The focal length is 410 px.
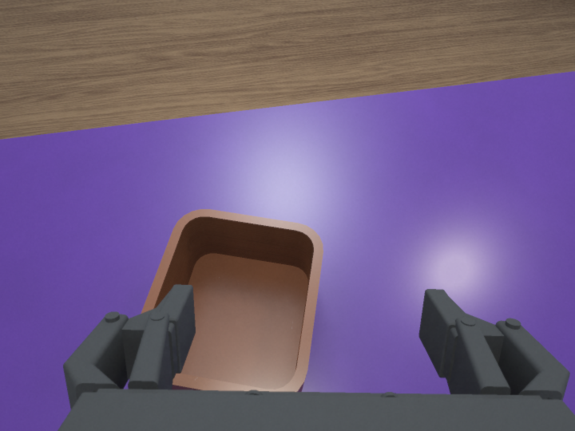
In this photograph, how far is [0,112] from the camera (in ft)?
4.79

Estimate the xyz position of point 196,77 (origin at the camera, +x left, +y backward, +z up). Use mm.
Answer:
(353, -1601, 536)

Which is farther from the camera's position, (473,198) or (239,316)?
(473,198)

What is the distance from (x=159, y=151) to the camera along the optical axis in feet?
1.01

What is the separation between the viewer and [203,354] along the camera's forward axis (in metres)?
0.22

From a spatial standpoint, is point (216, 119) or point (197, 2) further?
point (197, 2)

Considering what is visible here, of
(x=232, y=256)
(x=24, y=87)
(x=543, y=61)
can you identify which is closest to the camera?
(x=232, y=256)

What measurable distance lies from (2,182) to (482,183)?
13.32 inches

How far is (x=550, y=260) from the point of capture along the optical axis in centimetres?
26.5

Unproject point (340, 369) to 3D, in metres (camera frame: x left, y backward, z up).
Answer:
(-0.029, -0.223, -0.083)

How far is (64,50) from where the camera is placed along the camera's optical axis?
166.8 cm

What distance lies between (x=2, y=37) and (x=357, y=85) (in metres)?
1.46

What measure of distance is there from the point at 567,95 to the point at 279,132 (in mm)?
254

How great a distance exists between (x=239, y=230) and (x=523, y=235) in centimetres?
18.9

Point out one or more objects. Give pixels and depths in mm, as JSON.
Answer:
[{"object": "tray", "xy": [243, 299], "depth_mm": 240}]

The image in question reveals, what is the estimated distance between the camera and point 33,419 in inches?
8.06

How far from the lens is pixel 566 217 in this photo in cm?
28.5

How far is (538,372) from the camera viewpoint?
0.387 feet
